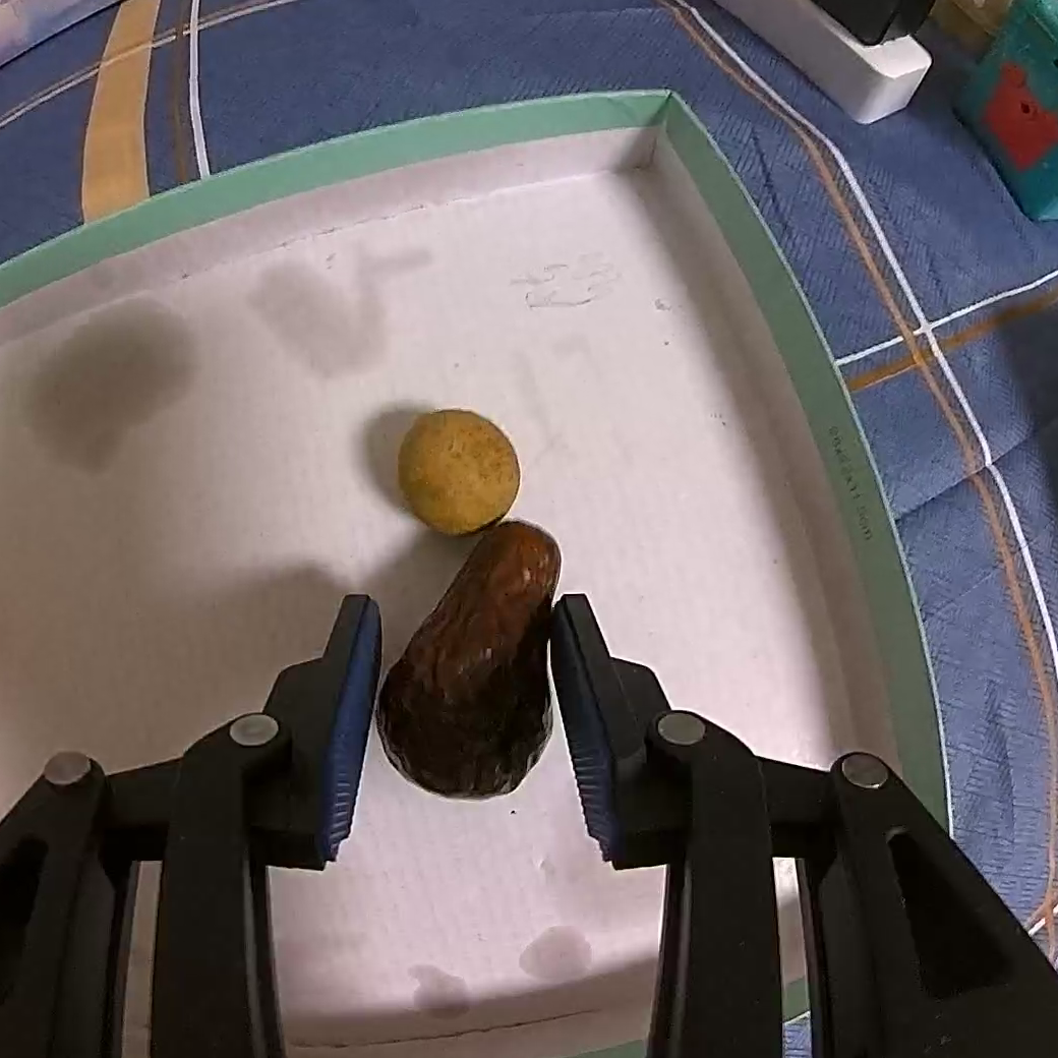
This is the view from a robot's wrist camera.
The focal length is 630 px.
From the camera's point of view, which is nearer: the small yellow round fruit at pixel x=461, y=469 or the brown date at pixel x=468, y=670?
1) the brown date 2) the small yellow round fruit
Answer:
1)
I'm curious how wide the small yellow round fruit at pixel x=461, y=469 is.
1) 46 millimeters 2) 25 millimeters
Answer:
2)
